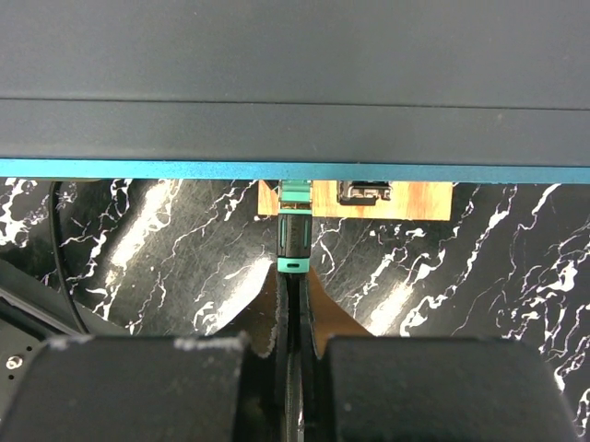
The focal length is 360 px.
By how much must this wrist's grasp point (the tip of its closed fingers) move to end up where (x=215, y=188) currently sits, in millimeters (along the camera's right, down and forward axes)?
(-92, -61, 258)

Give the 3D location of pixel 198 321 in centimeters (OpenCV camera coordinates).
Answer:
(-11.8, 11.4, 42.5)

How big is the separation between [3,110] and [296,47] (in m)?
0.078

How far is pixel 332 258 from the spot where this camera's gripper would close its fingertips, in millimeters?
282

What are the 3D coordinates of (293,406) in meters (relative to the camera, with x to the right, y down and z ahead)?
(-0.002, 0.055, 0.109)

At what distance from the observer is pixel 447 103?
98mm

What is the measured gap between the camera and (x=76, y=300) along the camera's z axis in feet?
1.348

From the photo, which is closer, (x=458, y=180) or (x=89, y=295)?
(x=458, y=180)

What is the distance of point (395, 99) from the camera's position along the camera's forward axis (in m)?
0.097

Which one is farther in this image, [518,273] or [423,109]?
[518,273]

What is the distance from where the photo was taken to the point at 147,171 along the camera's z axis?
0.097m

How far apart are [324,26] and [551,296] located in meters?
0.500

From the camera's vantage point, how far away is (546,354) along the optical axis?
0.464 metres

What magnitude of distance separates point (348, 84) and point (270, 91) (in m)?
0.021

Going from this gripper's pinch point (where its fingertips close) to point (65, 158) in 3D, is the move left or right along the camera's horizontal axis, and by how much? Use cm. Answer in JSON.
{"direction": "left", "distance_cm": 6.0}

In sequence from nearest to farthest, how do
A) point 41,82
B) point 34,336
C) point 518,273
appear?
point 41,82
point 34,336
point 518,273

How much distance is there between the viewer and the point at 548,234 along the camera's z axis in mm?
444

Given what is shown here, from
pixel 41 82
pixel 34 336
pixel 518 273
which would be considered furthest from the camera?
pixel 518 273

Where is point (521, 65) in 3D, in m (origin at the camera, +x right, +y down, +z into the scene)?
(0.061, -0.044, 0.098)

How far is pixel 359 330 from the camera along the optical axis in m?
0.084

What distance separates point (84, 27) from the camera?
0.301 feet

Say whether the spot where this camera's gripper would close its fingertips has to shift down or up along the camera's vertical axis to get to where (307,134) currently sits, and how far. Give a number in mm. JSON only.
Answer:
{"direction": "up", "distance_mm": 44}

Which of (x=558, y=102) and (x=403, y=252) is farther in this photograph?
(x=403, y=252)

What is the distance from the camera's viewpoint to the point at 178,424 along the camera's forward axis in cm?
2.9

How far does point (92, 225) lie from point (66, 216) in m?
0.029

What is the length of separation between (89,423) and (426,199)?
422 millimetres

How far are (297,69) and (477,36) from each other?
5.0 centimetres
